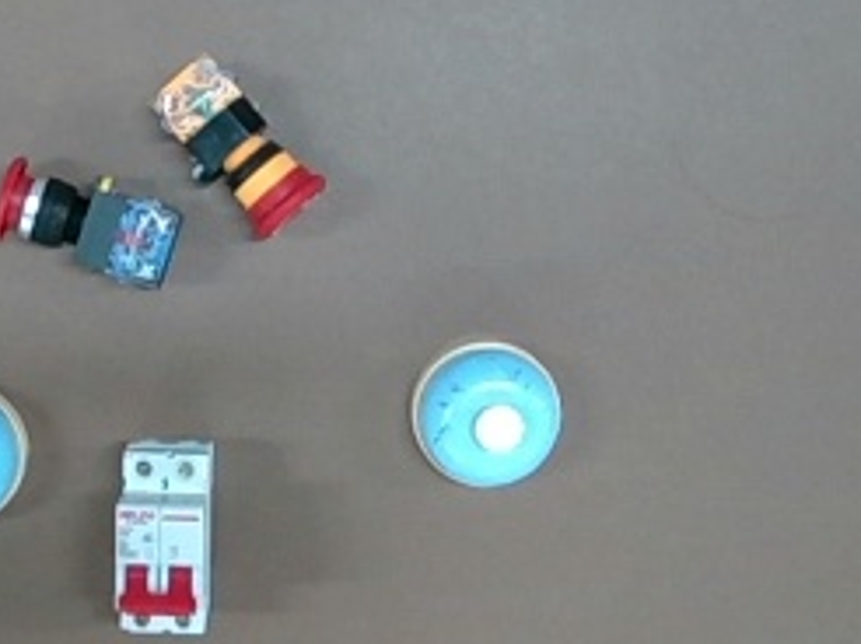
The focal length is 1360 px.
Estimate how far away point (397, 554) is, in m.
0.606
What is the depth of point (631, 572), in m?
0.604
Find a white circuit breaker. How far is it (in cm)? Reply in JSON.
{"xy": [162, 575], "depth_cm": 54.1}
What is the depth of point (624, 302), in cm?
59.7
